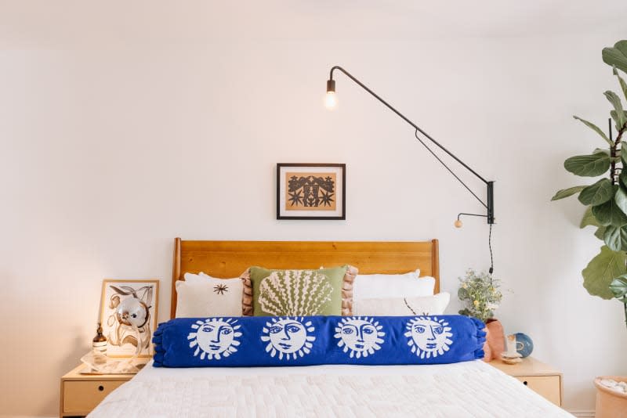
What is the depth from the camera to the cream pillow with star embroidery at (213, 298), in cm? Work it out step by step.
Opposite edges: (176, 295), (242, 295)
True size across the view ≈ 34.9 cm
Size in pixels = 242 - 176 = 66 px
Focal length ≈ 490 px
Distance = focal length * true size / size in pixels = 490 * 34.9 / 66 = 259.1 cm
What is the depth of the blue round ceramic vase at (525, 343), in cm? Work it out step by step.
Opposite edges: (522, 332), (522, 357)
True size across the view ≈ 13.9 cm
Size in pixels = 357 - 332 = 25 px
Distance = focal length * true size / size in pixels = 490 * 13.9 / 25 = 272.4 cm
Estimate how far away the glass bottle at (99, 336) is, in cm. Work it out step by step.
Opposite edges: (99, 322), (99, 354)
True size across the view ≈ 17.6 cm
Size in pixels = 354 - 322 = 32 px
Distance = focal length * true size / size in pixels = 490 * 17.6 / 32 = 269.5 cm
